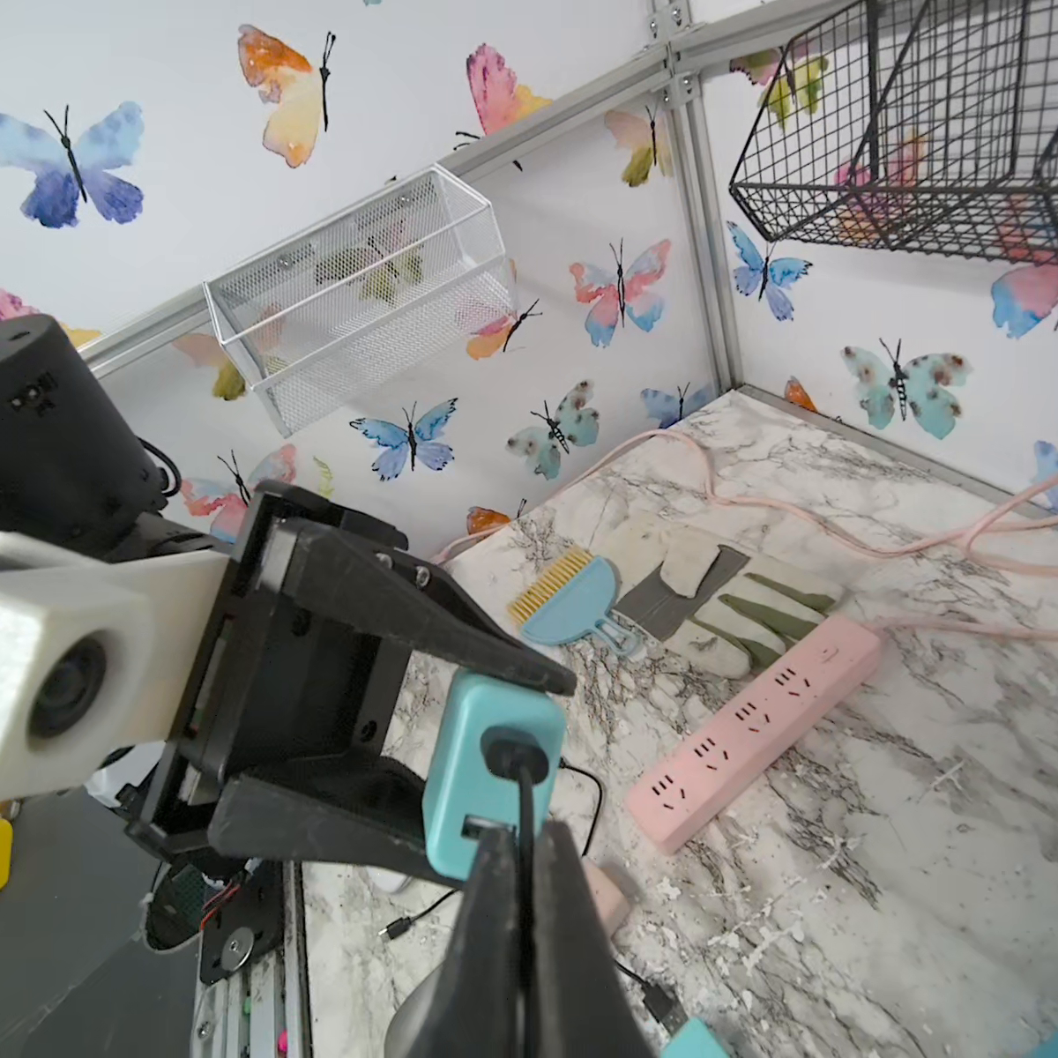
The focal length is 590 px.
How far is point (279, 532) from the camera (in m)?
0.154
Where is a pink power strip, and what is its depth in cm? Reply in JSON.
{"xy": [730, 751], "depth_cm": 43.5}
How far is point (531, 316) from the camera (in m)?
0.765
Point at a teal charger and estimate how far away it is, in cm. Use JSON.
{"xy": [489, 703], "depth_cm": 12.9}
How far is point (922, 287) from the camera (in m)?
0.554
